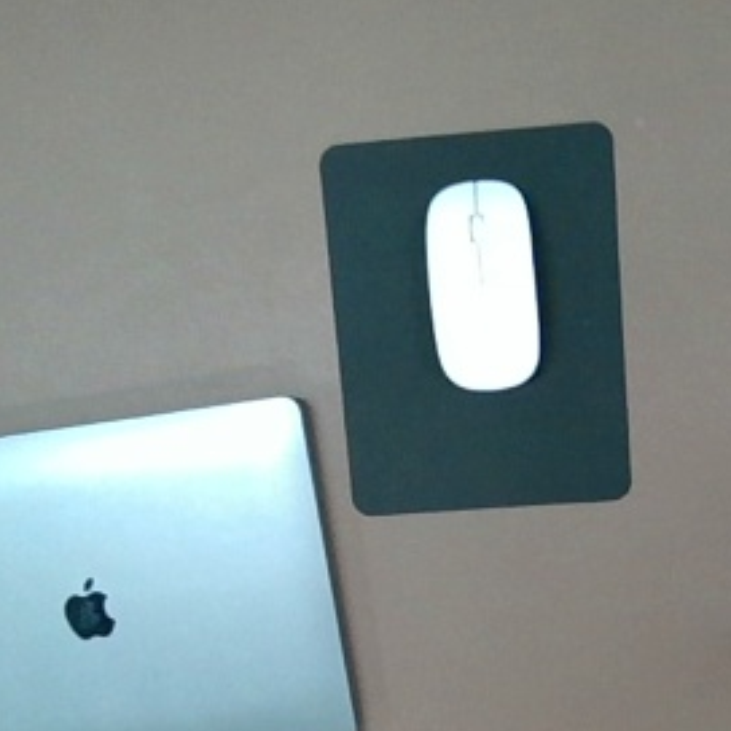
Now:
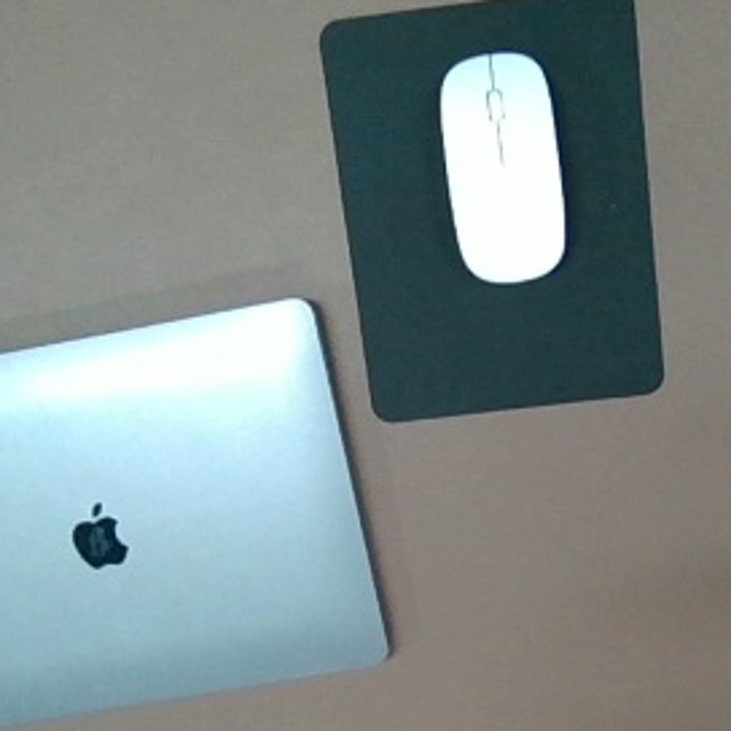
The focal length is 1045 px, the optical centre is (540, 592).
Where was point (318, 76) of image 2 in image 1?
[317, 195]
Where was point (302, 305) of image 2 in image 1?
[290, 402]
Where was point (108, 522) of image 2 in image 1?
[98, 597]
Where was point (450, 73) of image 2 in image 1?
[436, 197]
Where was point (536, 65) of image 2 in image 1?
[517, 193]
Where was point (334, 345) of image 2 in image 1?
[319, 441]
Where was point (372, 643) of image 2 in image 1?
[341, 725]
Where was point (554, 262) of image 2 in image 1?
[529, 372]
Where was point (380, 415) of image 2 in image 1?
[359, 508]
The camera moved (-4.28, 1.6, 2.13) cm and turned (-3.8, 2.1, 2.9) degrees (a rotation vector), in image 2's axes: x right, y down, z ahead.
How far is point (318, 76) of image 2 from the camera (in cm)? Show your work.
In image 1: (317, 195)
Lens distortion: small
Without the rotation = (317, 195) rotated by (3.8, -2.1, -2.9) degrees = (247, 123)
Disparity in x = 247 − 318 = -71 px
Pixels from centre = 247 − 540 = -293 px
Depth = (focal length × move right − pixels from centre × move ahead) ÷ disparity = (1045 × (-4.28) − (-293) × 2.13) ÷ (-71) = (-4472.6 − (-624.09)) ÷ (-71) = -3848.51 ÷ (-71) = 54.2 cm
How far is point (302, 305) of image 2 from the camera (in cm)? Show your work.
In image 1: (290, 402)
Lens distortion: small
Without the rotation = (290, 402) rotated by (3.8, -2.1, -2.9) degrees = (234, 341)
Disparity in x = 234 − 302 = -68 px
Pixels from centre = 234 − 540 = -306 px
Depth = (focal length × move right − pixels from centre × move ahead) ÷ disparity = (1045 × (-4.28) − (-306) × 2.13) ÷ (-68) = (-4472.6 − (-651.78)) ÷ (-68) = -3820.82 ÷ (-68) = 56.2 cm
